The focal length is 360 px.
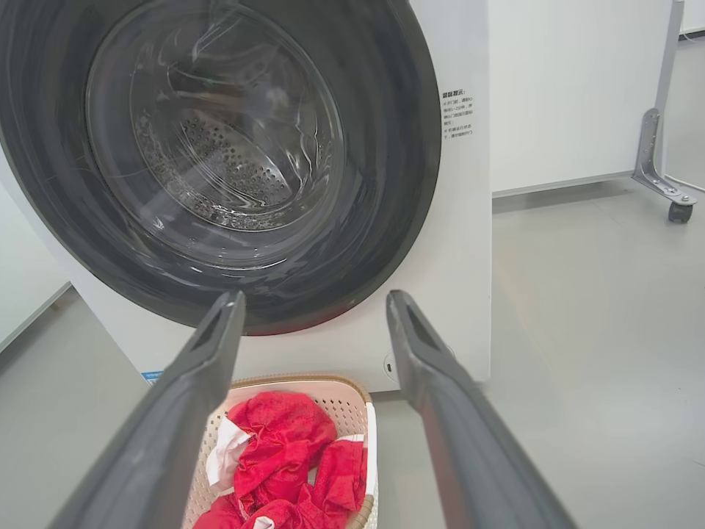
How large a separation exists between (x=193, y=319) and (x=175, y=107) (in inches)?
10.77

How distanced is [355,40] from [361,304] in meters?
0.312

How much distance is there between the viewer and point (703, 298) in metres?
0.692

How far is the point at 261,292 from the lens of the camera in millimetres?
483

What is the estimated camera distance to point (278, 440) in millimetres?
451

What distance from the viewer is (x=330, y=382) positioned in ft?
1.667

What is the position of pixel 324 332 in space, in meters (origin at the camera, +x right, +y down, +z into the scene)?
(-0.043, 0.103, 0.542)

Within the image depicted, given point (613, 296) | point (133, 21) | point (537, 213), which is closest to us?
point (133, 21)

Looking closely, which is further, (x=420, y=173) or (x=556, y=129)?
(x=556, y=129)

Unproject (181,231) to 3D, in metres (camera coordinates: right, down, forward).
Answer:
(-0.238, -0.047, 0.494)

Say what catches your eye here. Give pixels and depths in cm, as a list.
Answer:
- laundry basket [349, 402]: 49.8 cm
- white washing machine [460, 242]: 46.9 cm
- wheeled metal leg [666, 186]: 98.9 cm
- grey floor [629, 331]: 66.4 cm

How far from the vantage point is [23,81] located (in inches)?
14.03

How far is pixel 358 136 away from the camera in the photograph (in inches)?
15.95

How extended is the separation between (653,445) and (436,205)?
43.9 centimetres

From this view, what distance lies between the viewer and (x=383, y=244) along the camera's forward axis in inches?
17.48

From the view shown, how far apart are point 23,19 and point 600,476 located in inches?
32.41

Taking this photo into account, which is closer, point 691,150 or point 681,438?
point 681,438

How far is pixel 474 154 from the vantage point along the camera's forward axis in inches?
16.47
